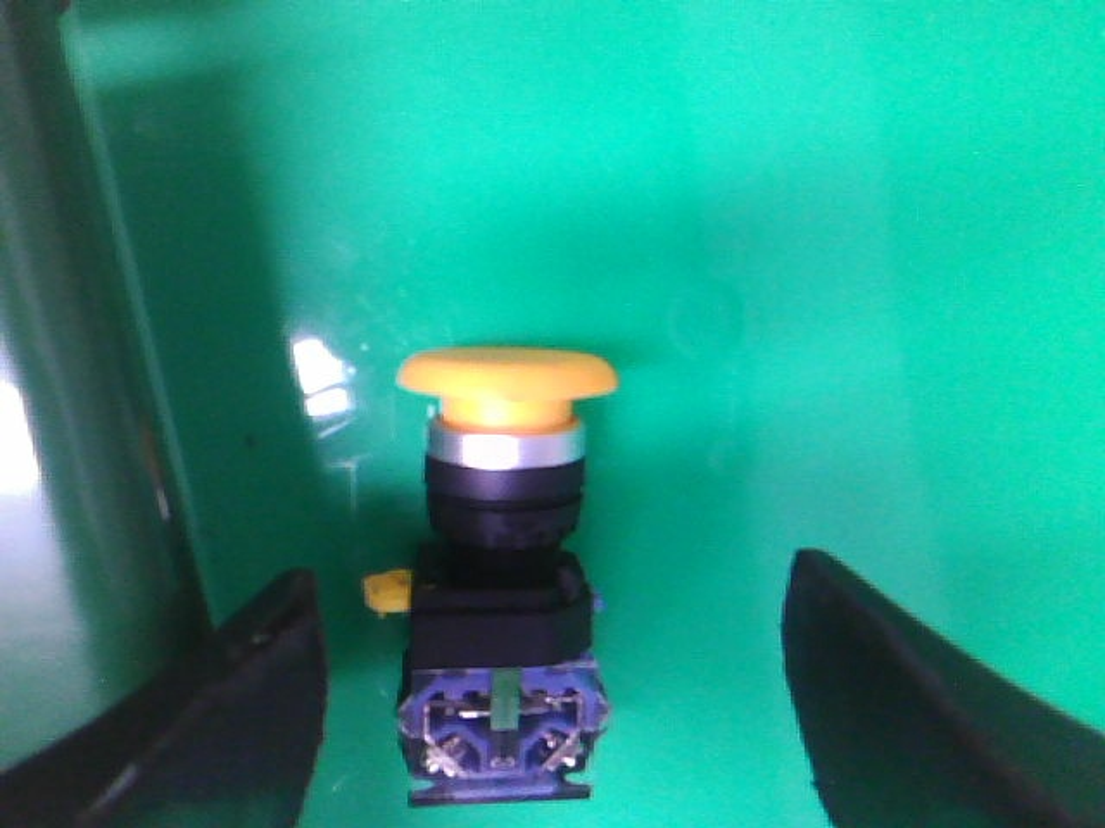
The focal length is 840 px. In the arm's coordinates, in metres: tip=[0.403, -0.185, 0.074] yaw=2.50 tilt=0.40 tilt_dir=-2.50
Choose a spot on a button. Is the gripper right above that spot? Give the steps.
Button: pixel (505, 587)
Spot straight below the gripper: (553, 604)
Offset right in the picture ≈ -0.007 m
Offset up in the picture ≈ 0.002 m
Picture right, in the arm's axes = (cos(yaw), sin(yaw)) = (cos(2.50), sin(2.50)) = (-0.801, 0.598)
Picture up, in the arm's axes = (-sin(yaw), cos(yaw)) = (-0.598, -0.801)
Move = offset right × picture right + offset up × picture up = -0.007 × (-0.801, 0.598) + 0.002 × (-0.598, -0.801) = (0.004, -0.006) m
Target = tip + move = (0.403, -0.185) + (0.004, -0.006) = (0.407, -0.191) m
Distance to move = √(0.004² + (-0.006)²) = 0.007 m
Lined up (within 0.02 m)? 0.007 < 0.02, so yes
